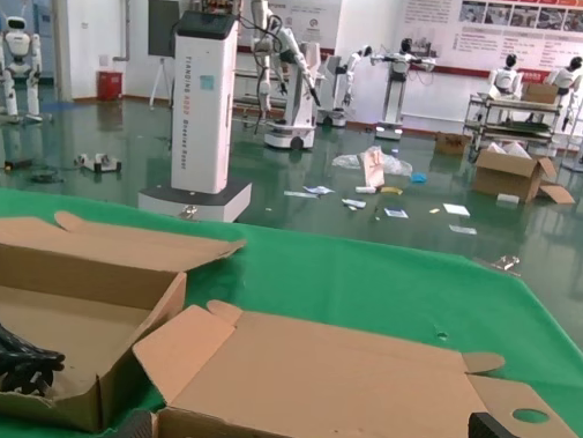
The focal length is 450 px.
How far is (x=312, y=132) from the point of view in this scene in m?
5.906

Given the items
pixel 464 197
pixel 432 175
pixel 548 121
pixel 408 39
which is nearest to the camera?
pixel 464 197

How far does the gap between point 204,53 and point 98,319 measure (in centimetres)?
221.6

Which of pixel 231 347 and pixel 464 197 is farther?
pixel 464 197

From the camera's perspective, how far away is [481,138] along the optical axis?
586.6 cm

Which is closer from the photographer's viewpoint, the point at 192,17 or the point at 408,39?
the point at 192,17

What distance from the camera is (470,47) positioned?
636.5 cm

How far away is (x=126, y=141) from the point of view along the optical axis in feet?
16.872

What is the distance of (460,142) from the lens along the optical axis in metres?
6.316

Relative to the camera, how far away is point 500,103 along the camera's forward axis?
222.21 inches

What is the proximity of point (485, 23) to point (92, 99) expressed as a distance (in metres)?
5.787

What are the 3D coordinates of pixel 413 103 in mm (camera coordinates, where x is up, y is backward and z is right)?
(1674, -6685, 1772)

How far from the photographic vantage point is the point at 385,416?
324 millimetres

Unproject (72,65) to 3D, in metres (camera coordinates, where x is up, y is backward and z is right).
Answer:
(2.117, -6.168, -3.026)

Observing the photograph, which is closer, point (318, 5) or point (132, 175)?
point (132, 175)

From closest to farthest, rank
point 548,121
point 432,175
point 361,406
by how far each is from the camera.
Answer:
point 361,406, point 432,175, point 548,121

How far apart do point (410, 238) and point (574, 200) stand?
8.697 feet

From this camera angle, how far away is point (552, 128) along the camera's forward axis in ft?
18.430

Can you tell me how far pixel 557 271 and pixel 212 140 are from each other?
2.306 m

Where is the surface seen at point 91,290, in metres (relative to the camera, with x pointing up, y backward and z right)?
(-0.080, -0.496, -0.224)

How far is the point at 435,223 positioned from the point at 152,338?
3.444 meters

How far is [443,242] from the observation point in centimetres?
318.2

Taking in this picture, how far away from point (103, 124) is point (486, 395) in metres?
6.271
